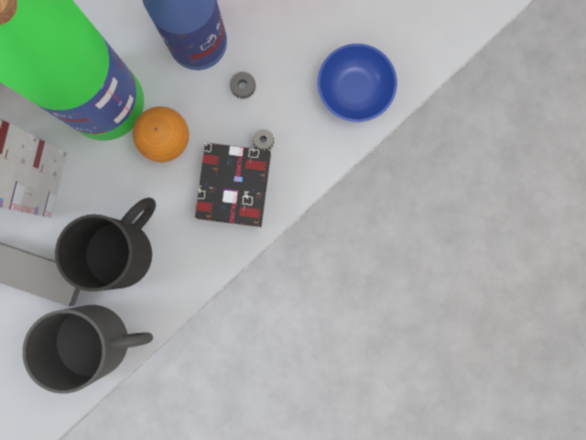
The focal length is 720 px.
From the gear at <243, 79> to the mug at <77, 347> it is 34.2 cm.
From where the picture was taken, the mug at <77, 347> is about 78.2 cm away.
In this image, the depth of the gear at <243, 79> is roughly 79.2 cm.
